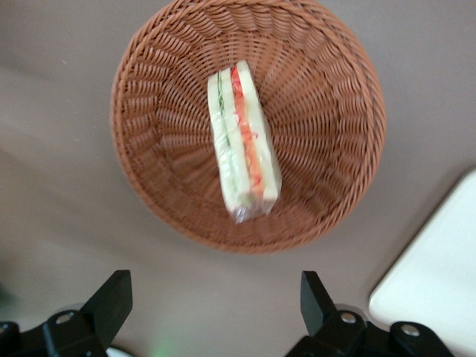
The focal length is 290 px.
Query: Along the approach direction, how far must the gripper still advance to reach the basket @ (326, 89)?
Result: 0.174 m.
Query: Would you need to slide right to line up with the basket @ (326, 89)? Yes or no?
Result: yes
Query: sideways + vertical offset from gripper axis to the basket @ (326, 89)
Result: 0.108 m right and 0.127 m up.
